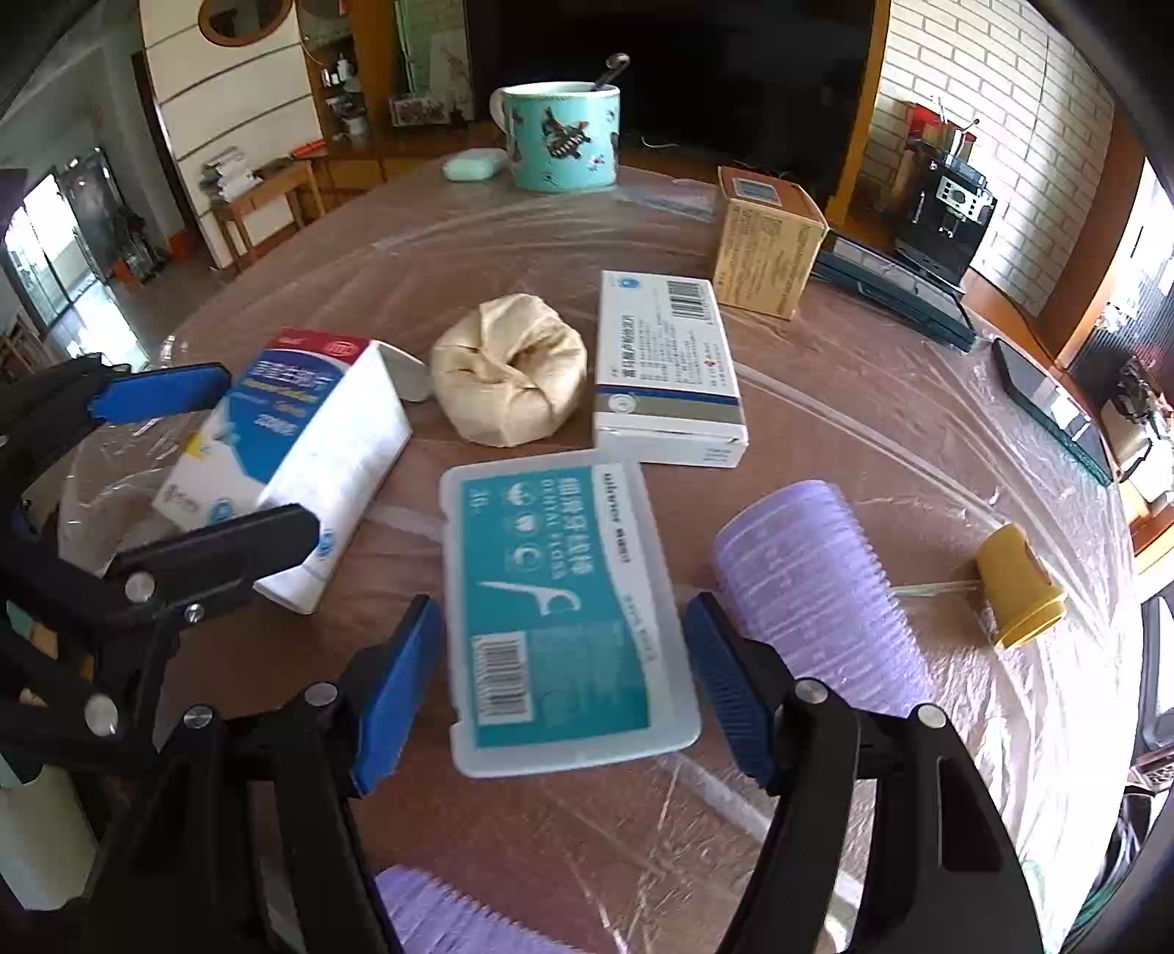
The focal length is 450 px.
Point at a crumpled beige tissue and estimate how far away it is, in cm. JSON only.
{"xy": [511, 366], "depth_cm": 14.7}
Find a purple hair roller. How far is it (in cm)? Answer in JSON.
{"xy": [814, 586], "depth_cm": 9.6}
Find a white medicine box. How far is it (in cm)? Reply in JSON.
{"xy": [663, 366], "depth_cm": 15.2}
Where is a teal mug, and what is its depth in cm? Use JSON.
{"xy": [560, 136], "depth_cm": 23.2}
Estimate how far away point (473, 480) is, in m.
0.12
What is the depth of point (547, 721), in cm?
8.8
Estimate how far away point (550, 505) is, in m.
0.11
